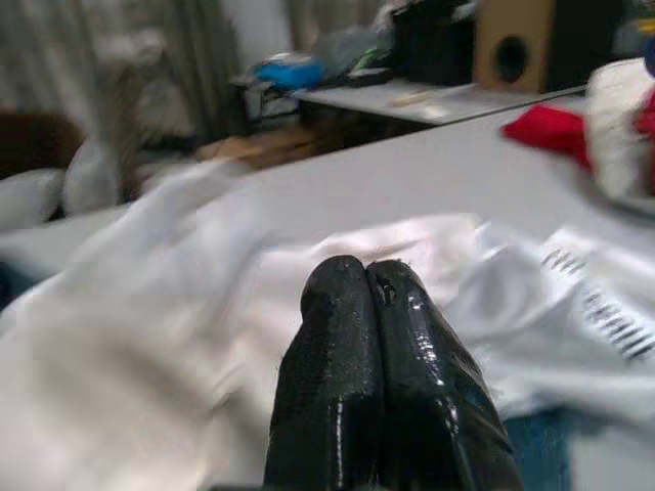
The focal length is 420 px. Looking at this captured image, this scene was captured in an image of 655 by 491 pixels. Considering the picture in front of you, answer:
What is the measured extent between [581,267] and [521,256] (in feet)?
0.15

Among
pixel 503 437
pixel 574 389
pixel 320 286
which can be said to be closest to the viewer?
pixel 503 437

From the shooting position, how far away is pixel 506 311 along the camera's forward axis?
213 mm

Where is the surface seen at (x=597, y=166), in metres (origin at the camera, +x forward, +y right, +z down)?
(0.439, 0.293, -0.092)

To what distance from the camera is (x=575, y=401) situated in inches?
8.02

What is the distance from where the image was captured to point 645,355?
0.20 metres

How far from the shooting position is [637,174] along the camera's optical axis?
40.5 centimetres

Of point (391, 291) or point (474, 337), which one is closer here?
point (391, 291)

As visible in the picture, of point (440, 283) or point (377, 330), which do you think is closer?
point (377, 330)

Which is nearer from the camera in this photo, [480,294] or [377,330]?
[377,330]

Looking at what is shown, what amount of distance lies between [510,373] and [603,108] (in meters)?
0.43

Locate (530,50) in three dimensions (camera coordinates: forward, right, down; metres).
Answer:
(0.942, 0.473, -0.467)

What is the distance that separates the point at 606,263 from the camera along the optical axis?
23.6 cm

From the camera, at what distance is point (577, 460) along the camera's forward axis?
212 millimetres

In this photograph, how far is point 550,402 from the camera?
0.21 meters

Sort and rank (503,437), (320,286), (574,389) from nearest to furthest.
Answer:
(503,437) < (320,286) < (574,389)

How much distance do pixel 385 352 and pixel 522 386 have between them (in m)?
0.18

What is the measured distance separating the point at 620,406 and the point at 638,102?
1.343ft

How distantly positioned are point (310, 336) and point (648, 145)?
1.554 feet

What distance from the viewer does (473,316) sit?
8.57 inches

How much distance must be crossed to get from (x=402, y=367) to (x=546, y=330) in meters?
0.18

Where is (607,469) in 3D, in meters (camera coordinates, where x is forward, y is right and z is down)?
(0.208, 0.143, 0.111)

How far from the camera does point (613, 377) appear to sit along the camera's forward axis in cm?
19.9
